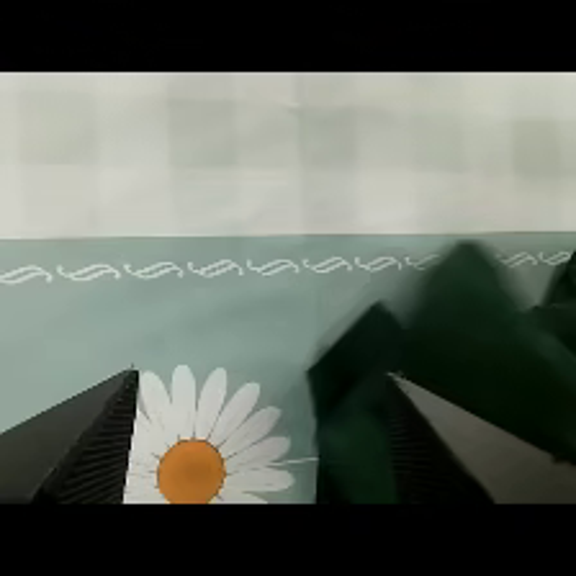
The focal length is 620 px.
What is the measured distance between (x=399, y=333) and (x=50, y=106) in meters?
0.238

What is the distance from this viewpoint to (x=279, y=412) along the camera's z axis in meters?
0.359

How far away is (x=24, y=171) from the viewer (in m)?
0.318

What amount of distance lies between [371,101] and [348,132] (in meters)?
0.026

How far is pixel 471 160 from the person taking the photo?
405 millimetres

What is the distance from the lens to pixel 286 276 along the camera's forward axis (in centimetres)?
36.3

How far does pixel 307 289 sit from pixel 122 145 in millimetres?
132

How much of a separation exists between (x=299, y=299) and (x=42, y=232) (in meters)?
0.147

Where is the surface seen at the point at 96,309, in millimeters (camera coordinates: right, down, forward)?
(-92, 6, 329)

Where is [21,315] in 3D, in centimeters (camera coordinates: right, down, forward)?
(-12.7, 0.9, 31.7)

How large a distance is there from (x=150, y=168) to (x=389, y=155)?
149 millimetres

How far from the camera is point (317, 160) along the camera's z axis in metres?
0.370

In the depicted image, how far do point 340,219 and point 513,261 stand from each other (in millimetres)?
128

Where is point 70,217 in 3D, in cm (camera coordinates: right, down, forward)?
(-10.4, -4.3, 32.6)

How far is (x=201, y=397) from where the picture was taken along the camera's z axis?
1.135 feet

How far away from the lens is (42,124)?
1.056 ft

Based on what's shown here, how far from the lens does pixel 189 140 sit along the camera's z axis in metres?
0.346

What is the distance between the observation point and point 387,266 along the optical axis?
0.384 m
